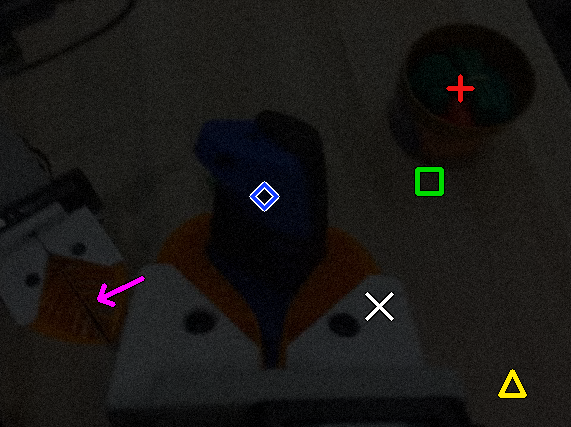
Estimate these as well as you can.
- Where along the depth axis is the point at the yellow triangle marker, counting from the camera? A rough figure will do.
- I'd say 47 cm.
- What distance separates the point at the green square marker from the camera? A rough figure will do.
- It's 53 cm away.
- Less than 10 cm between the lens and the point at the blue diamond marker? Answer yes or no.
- no
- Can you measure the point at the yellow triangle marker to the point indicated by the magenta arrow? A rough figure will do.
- My estimate is 42 cm.
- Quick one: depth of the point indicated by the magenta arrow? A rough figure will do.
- The point indicated by the magenta arrow sits about 31 cm away.
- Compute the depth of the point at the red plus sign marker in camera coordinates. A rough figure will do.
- It's 50 cm away.
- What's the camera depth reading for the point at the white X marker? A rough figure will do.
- I'd estimate 13 cm.
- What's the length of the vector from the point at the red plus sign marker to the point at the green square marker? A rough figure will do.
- About 11 cm, straight-line.
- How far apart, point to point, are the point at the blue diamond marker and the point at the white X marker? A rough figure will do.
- I get 5 cm.
